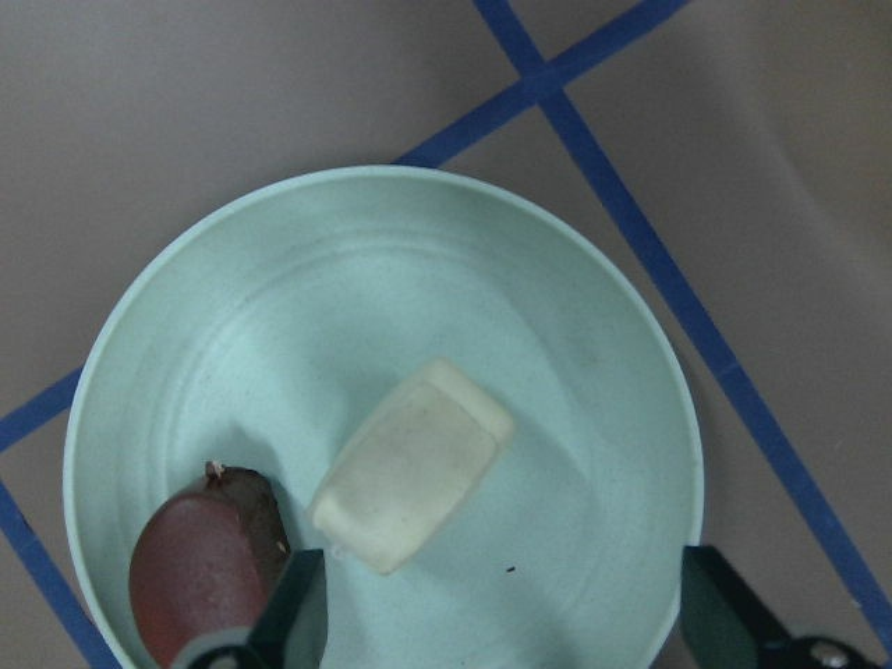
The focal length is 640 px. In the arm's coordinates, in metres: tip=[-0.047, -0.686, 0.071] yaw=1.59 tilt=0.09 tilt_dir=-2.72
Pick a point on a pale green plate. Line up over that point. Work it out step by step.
Pale green plate: pixel (265, 333)
Going straight down, the gripper lands at: (492, 500)
Offset right in the image ~ -0.077 m
Offset up in the image ~ 0.057 m
Image right, in the arm's axes = (cos(yaw), sin(yaw)) = (cos(1.59), sin(1.59)) = (-0.019, 1.000)
Image up, in the arm's axes = (-sin(yaw), cos(yaw)) = (-1.000, -0.019)
Move = offset right * image right + offset up * image up = -0.077 * (-0.019, 1.000) + 0.057 * (-1.000, -0.019) = (-0.056, -0.078) m
Target = tip + move = (-0.047, -0.686) + (-0.056, -0.078) = (-0.103, -0.764) m
Distance to move = sqrt((-0.056)**2 + (-0.078)**2) = 0.096 m
Lined up already (within 0.02 m)? 0.096 >= 0.02, so no
